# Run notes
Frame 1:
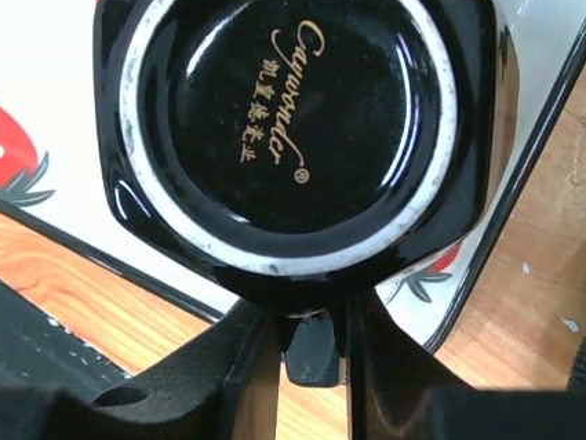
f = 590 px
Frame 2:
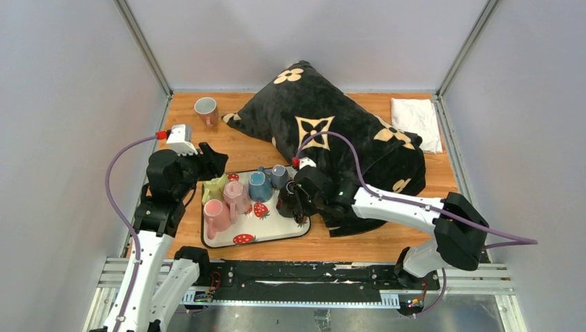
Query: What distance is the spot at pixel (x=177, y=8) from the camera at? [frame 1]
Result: 84 millimeters
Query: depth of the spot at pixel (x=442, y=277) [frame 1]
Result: 206 millimeters
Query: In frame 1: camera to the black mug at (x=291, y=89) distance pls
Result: 86 millimeters
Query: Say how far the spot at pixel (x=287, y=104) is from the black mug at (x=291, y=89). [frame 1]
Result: 2 millimeters
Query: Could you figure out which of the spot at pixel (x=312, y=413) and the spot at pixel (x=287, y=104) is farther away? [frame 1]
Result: The spot at pixel (x=312, y=413)
